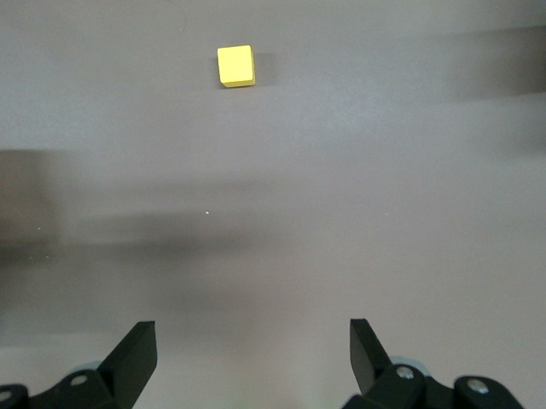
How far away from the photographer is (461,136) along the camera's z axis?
1.776ft

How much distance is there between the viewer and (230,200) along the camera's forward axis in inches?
22.73

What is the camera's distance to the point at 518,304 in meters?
0.592

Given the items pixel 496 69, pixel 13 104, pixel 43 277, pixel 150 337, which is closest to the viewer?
pixel 150 337

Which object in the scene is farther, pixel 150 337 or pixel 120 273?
pixel 120 273

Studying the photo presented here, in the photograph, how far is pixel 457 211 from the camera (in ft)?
1.854

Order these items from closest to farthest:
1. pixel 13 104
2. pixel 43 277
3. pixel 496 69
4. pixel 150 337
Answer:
pixel 150 337 < pixel 496 69 < pixel 13 104 < pixel 43 277

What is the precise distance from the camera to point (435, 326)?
0.607 m

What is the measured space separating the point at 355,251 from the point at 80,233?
499 mm

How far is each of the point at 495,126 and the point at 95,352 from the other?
2.740 ft

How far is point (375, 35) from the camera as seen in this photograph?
518 millimetres

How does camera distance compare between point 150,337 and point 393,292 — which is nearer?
point 150,337

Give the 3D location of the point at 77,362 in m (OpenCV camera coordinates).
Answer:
(-0.394, 0.313, 0.651)

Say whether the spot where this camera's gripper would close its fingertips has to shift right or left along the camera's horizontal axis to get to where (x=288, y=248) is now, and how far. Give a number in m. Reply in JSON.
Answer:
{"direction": "right", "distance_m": 0.035}

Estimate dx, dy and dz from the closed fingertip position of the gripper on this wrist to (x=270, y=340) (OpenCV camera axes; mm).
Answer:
(1, 196, 461)

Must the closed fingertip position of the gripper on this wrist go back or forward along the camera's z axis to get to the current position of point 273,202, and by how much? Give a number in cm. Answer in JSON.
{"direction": "forward", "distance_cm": 41.1}

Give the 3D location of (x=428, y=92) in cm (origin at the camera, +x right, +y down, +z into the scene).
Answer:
(24.8, -18.4, 53.1)

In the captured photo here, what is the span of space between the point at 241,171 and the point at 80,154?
28.3 cm

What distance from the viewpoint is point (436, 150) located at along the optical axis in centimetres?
54.7

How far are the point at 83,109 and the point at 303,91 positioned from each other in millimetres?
374

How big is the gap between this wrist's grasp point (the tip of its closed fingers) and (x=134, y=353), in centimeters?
5.8

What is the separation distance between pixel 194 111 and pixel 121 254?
294 millimetres

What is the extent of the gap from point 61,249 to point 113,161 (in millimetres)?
197

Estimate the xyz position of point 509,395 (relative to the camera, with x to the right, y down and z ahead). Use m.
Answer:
(0.065, 0.053, 0.091)

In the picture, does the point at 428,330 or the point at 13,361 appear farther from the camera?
the point at 13,361

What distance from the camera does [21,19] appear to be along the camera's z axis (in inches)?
21.04

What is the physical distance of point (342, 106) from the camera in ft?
1.774
